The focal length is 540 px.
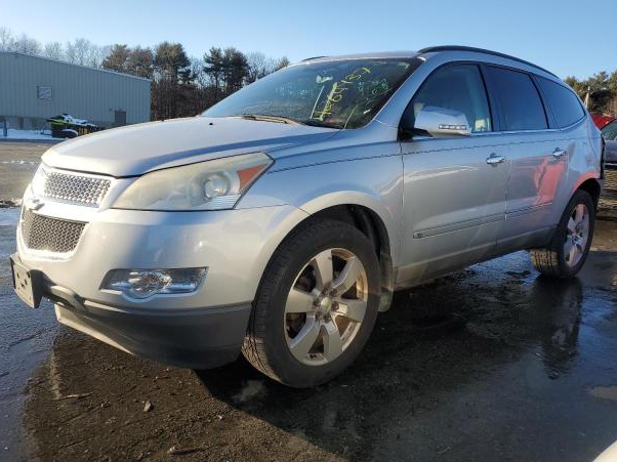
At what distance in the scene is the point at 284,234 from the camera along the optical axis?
2.38 meters

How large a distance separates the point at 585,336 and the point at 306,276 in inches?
88.0

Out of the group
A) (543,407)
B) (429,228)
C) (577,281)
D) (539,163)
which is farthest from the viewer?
(577,281)

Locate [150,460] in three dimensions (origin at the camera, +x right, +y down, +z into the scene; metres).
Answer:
(-0.63, 0.92, 2.15)

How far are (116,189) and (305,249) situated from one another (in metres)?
0.87

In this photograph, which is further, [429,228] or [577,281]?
[577,281]

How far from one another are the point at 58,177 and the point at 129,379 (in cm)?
108

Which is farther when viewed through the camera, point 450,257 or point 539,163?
point 539,163

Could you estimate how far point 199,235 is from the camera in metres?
2.17

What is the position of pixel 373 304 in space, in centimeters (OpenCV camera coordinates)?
(35, 40, 291)

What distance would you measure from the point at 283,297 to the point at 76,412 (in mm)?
1093

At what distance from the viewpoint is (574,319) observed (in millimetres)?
4037

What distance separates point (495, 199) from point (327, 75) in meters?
1.44

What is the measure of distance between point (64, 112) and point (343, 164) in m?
47.4

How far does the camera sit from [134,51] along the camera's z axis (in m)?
67.2

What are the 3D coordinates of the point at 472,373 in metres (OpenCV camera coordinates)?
(0.92, 0.80, 3.02)

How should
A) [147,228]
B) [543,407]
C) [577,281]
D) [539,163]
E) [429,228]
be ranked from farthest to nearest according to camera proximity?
[577,281]
[539,163]
[429,228]
[543,407]
[147,228]

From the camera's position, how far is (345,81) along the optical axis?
3401mm

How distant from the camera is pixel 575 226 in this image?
198 inches

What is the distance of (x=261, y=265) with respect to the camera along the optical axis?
7.61 feet

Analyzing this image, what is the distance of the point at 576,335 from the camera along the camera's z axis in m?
3.70

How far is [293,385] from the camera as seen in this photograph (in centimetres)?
261

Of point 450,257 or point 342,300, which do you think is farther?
point 450,257
